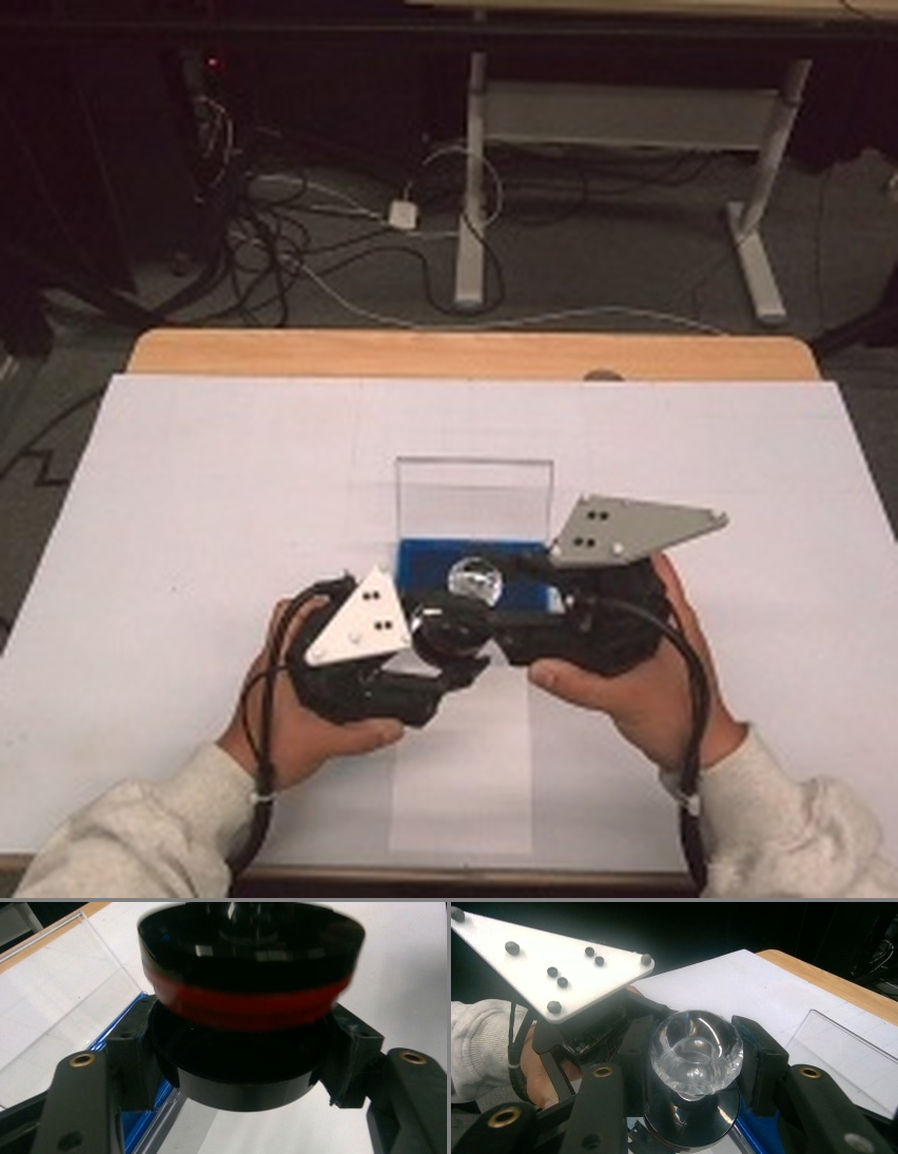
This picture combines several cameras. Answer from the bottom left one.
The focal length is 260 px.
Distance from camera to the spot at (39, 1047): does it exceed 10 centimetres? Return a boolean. true
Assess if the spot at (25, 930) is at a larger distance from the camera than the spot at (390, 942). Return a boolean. true
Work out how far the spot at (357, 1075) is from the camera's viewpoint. Its depth is about 7.7 centimetres.
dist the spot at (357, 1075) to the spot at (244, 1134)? About 10.8 centimetres.
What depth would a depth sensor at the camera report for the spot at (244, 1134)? I'd estimate 16.6 centimetres.
